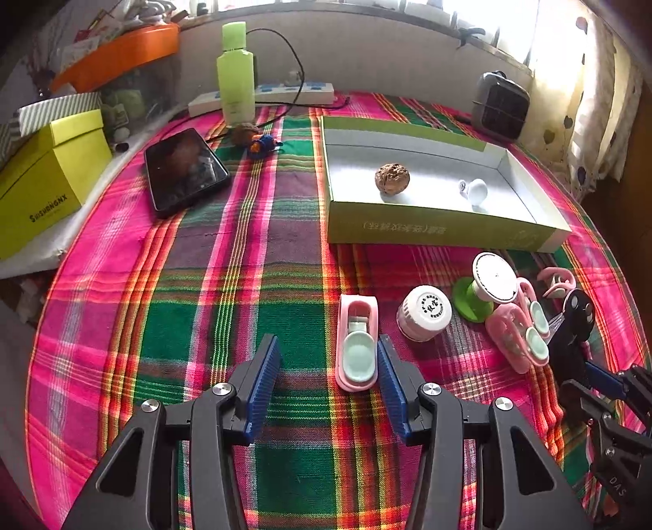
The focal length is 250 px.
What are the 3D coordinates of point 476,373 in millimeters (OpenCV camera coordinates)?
(88, 56, 119)

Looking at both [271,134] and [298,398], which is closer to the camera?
[298,398]

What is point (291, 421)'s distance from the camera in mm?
105

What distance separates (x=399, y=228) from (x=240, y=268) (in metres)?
0.10

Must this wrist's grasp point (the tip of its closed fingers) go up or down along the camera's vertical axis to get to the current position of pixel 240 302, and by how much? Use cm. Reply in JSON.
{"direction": "up", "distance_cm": 2.0}

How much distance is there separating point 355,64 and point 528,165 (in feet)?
1.40

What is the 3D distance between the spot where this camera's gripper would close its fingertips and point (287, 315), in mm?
26

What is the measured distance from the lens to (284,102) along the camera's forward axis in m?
0.33

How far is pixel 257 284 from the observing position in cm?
14.6

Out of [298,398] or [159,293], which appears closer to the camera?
[298,398]

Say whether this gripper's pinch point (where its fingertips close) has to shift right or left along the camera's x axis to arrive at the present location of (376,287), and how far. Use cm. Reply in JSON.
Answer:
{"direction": "right", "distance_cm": 3.0}

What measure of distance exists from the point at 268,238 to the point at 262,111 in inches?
11.22

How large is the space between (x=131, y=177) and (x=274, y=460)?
0.32 m

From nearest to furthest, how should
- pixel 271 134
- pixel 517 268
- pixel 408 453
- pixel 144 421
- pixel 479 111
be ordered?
1. pixel 144 421
2. pixel 408 453
3. pixel 517 268
4. pixel 271 134
5. pixel 479 111

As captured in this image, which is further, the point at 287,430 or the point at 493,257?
the point at 493,257

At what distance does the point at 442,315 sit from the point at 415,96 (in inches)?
24.34

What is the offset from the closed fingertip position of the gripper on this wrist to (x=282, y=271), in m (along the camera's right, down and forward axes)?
(-0.026, -0.038, 0.021)

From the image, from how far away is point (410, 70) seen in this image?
1.394ft

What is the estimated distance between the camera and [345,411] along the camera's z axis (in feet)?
0.36

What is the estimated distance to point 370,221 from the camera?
148mm

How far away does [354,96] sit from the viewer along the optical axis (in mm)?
390

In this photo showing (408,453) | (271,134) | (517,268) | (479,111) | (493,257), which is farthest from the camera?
(479,111)

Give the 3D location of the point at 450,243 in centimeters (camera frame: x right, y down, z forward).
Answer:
(9.2, -2.5, 16.7)

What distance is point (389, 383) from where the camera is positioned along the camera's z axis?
87mm

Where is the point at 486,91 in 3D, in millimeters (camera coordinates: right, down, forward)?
(287, -331, 284)

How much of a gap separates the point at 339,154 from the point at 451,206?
121 mm

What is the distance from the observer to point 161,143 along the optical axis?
233 millimetres
